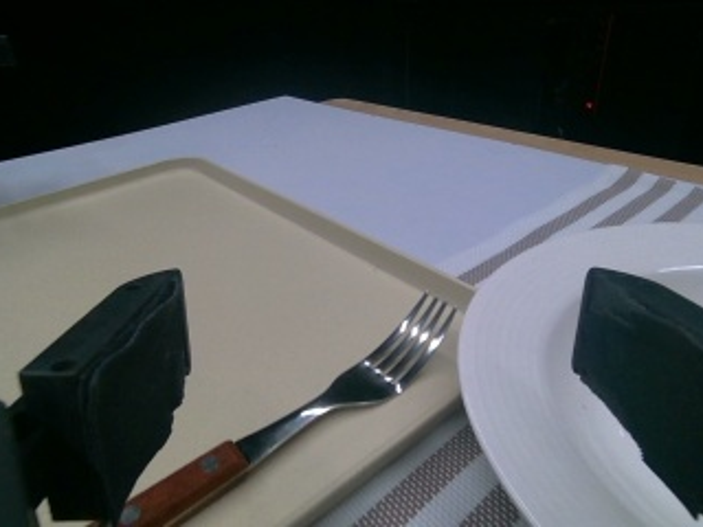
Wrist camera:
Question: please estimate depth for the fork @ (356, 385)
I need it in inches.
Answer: The camera is 7.7 in from the fork @ (356, 385).

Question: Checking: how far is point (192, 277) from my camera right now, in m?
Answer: I'd estimate 0.283 m.

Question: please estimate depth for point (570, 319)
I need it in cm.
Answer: Approximately 19.4 cm.

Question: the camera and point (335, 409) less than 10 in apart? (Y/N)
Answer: Y

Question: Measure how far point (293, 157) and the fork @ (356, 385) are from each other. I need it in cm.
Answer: Looks like 32.5 cm.

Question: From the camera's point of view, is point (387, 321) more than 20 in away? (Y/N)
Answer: N

